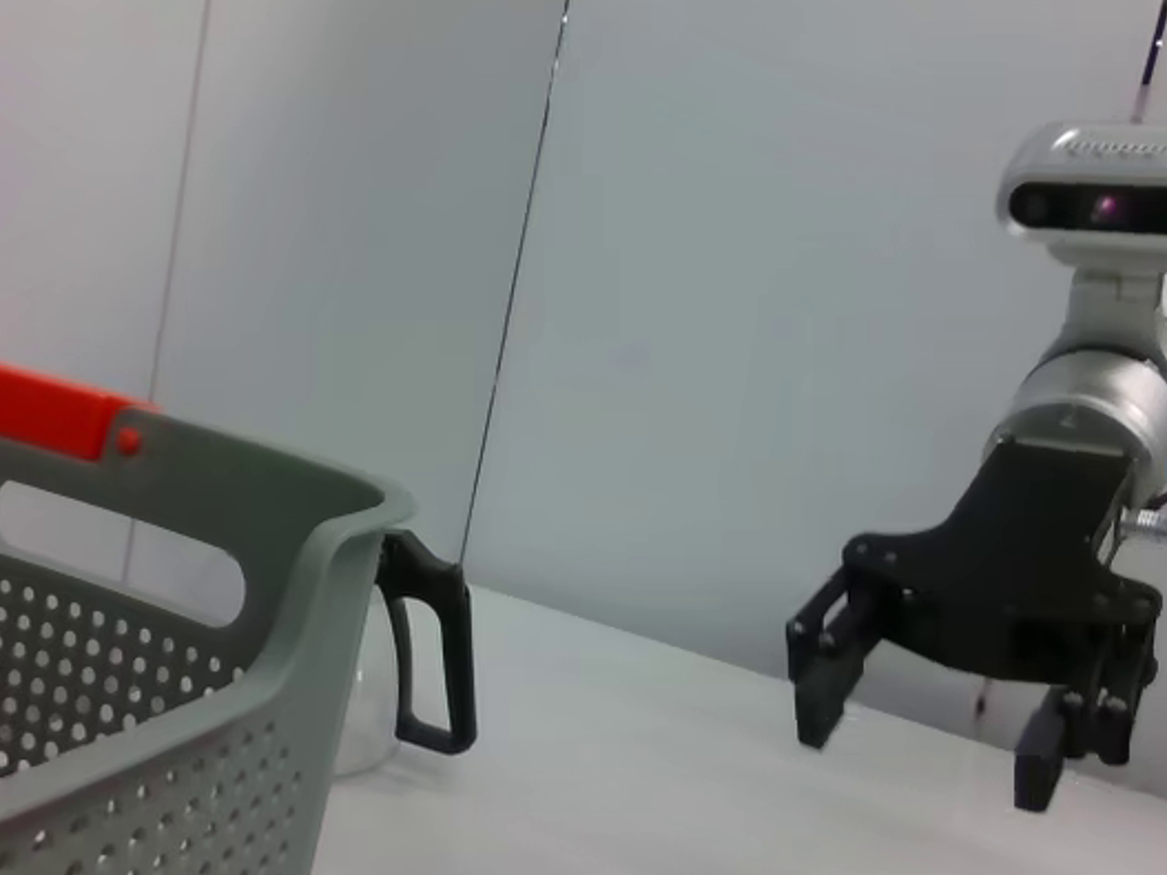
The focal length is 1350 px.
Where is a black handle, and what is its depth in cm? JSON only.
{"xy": [412, 574], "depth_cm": 64.2}
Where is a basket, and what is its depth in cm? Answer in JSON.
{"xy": [58, 774], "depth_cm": 26.1}
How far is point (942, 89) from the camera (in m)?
0.912
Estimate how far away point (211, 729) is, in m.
0.300
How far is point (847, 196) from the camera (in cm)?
93.9
